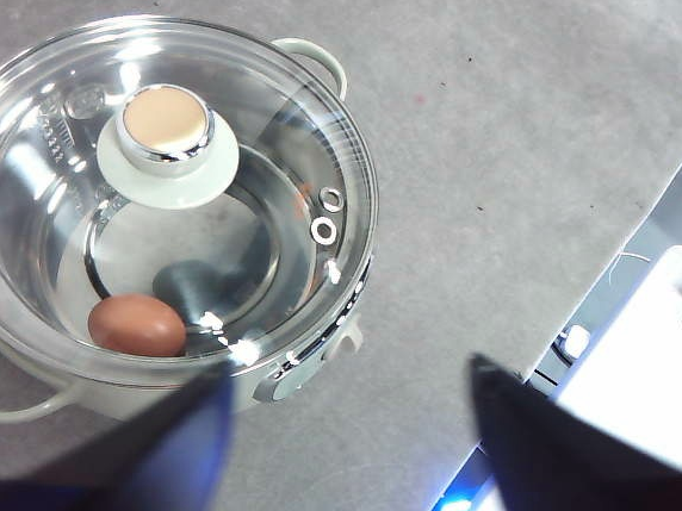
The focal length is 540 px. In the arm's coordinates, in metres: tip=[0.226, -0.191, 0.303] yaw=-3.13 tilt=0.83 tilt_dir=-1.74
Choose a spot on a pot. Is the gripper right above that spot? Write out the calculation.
Pot: at (320, 359)
Where the gripper would land: (274, 477)
Gap right in the picture: about 0.020 m
Gap up in the picture: about 0.063 m
Picture right, in the arm's axes = (cos(yaw), sin(yaw)) = (cos(-3.13), sin(-3.13)) = (-1.000, -0.012)
Picture up, in the arm's axes = (-sin(yaw), cos(yaw)) = (0.012, -1.000)
Move = gap right * picture right + gap up * picture up = 0.020 * (-1.000, -0.012) + 0.063 * (0.012, -1.000) = (-0.019, -0.063) m
Target = tip + move = (0.226, -0.191) + (-0.019, -0.063) = (0.207, -0.254) m
Length of the move = sqrt((-0.019)^2 + (-0.063)^2) = 0.066 m
Lined up (within 0.02 m)? 0.066 >= 0.02, so no
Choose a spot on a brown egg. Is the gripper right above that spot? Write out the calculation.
Brown egg: at (135, 325)
Where the gripper would land: (274, 477)
Gap right in the picture: about -0.092 m
Gap up in the picture: about 0.075 m
Picture right, in the arm's axes = (cos(yaw), sin(yaw)) = (cos(-3.13), sin(-3.13)) = (-1.000, -0.012)
Picture up, in the arm's axes = (-sin(yaw), cos(yaw)) = (0.012, -1.000)
Move = gap right * picture right + gap up * picture up = -0.092 * (-1.000, -0.012) + 0.075 * (0.012, -1.000) = (0.093, -0.074) m
Target = tip + move = (0.226, -0.191) + (0.093, -0.074) = (0.319, -0.265) m
Length of the move = sqrt(0.093^2 + (-0.074)^2) = 0.119 m
Lined up (within 0.02 m)? 0.119 >= 0.02, so no
